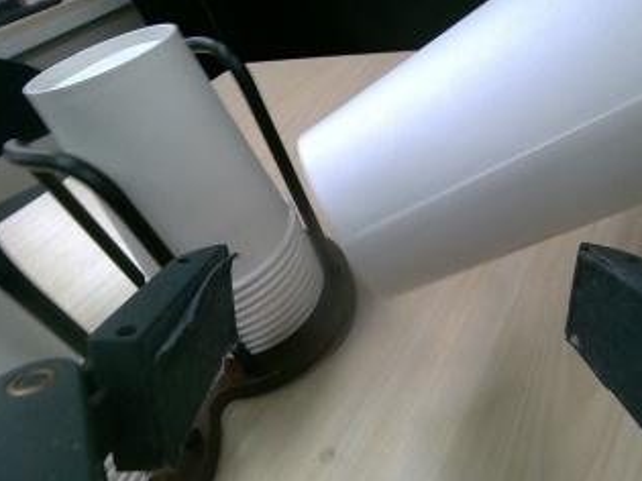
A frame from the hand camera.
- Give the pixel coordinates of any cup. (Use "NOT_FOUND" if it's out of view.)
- <535, 129>
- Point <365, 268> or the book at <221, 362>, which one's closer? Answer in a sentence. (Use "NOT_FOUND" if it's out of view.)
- NOT_FOUND
